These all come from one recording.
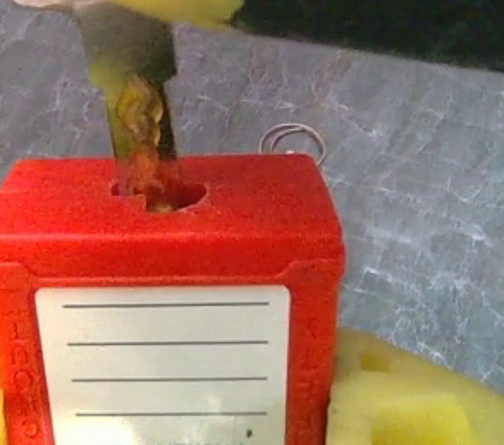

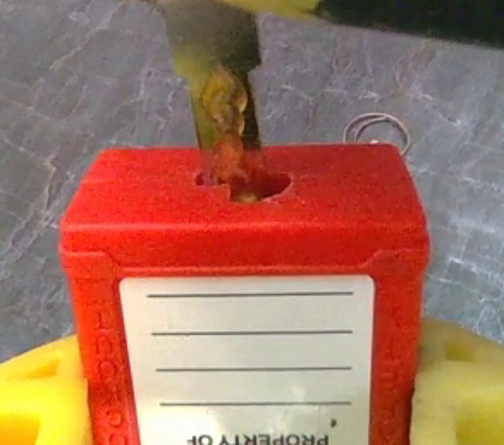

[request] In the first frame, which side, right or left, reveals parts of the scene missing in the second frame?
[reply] right
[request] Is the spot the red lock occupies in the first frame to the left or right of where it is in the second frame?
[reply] left
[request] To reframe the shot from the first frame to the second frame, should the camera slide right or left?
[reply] left
